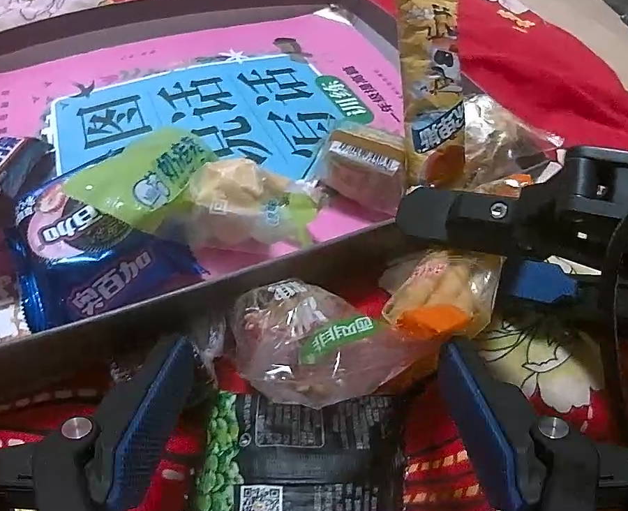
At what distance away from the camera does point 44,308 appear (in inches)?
5.08

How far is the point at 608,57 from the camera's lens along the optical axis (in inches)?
19.53

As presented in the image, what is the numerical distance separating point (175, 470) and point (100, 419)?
57 millimetres

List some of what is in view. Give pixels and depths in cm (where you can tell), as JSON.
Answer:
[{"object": "shallow dark box", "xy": [162, 301], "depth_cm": 12.3}, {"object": "black green-pea pack", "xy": [301, 469], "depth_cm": 11.7}, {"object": "clear nut pack", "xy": [322, 343]}]

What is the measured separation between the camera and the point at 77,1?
277 millimetres

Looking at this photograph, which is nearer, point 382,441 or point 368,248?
point 382,441

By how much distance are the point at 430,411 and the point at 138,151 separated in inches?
5.86

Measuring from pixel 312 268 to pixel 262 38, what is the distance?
20.7cm

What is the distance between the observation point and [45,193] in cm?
14.4

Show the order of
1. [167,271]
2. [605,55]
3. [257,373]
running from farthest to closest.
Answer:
[605,55], [167,271], [257,373]

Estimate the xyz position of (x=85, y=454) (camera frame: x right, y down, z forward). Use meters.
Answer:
(-0.045, 0.040, 0.070)

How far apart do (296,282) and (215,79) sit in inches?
6.54

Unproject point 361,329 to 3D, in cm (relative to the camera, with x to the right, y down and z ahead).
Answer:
(1.3, 2.0, 11.4)

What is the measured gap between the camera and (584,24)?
592 mm

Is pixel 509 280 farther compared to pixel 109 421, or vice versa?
pixel 509 280

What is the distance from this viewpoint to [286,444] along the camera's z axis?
122 mm

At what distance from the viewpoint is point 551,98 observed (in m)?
0.32

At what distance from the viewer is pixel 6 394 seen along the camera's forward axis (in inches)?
4.64
